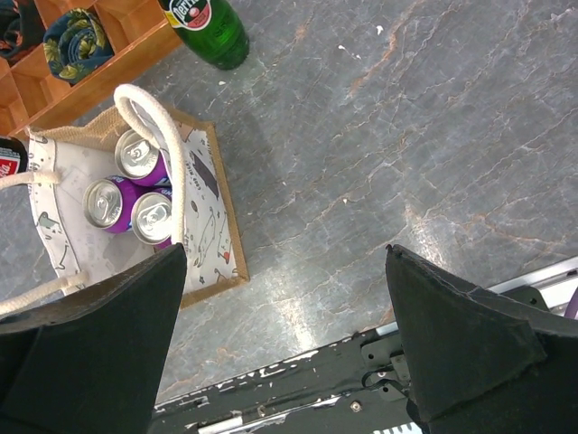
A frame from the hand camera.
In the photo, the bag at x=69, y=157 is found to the left of the gripper.
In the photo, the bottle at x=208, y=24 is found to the left of the gripper.
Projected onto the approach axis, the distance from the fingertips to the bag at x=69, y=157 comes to 22 centimeters.
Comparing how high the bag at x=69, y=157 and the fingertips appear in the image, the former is higher.
